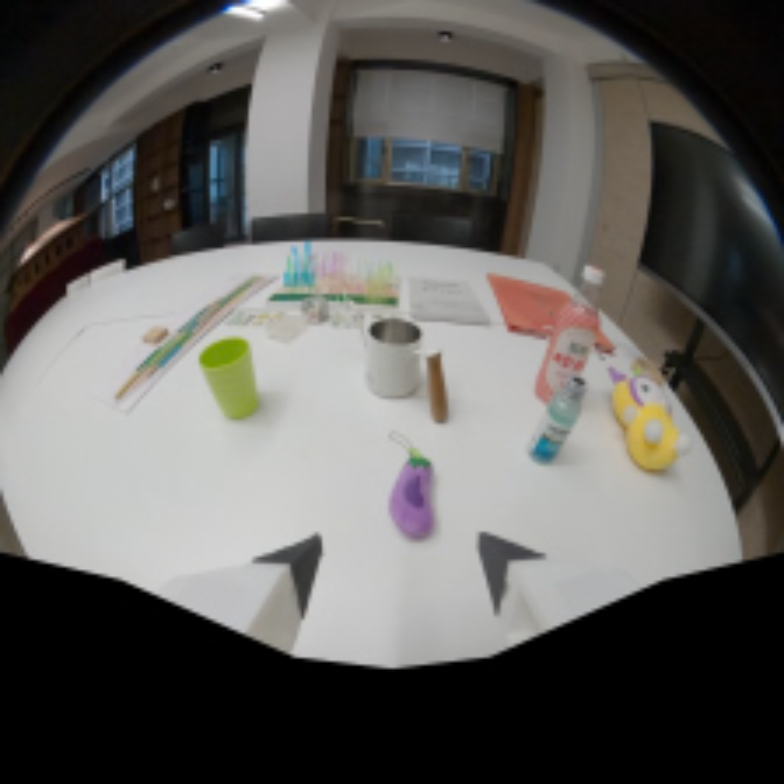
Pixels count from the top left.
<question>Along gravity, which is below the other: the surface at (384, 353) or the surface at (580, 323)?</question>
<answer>the surface at (384, 353)</answer>
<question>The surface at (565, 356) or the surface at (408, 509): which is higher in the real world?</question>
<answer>the surface at (565, 356)</answer>
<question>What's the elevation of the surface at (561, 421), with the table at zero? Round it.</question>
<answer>3 in</answer>
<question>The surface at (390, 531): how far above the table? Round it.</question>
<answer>0 in</answer>
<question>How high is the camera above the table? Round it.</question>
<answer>11 in</answer>
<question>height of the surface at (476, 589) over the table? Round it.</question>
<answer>0 in</answer>
